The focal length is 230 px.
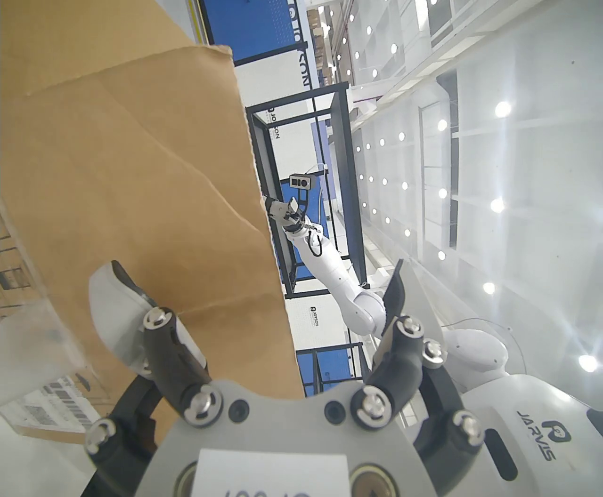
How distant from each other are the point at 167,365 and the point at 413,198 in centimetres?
583.9

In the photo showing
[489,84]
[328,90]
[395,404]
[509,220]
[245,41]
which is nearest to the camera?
[395,404]

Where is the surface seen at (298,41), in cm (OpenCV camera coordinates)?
(12.5, -241.6, 245.3)

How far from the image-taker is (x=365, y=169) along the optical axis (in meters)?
5.922

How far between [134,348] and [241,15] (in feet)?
11.805

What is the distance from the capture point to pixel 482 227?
12.928ft

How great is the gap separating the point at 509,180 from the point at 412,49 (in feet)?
9.051

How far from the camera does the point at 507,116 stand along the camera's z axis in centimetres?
318.4

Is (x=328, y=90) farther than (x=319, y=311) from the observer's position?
No

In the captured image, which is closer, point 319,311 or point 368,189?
point 319,311

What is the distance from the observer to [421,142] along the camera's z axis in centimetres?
439.5

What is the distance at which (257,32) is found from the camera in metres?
2.439

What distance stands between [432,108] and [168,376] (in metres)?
5.496

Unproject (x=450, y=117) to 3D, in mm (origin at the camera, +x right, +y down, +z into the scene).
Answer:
(2893, -2409, 3831)

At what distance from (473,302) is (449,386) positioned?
5.976 metres

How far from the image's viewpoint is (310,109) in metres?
2.731

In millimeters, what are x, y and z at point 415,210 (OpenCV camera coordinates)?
(2893, -956, 5032)

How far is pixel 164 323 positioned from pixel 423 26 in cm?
534.3

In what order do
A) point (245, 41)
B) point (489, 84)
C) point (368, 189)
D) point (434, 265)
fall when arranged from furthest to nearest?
point (368, 189)
point (434, 265)
point (489, 84)
point (245, 41)

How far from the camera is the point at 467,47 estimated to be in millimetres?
3131

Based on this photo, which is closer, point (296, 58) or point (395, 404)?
point (395, 404)

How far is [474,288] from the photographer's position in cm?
443.2

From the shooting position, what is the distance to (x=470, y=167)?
3689mm
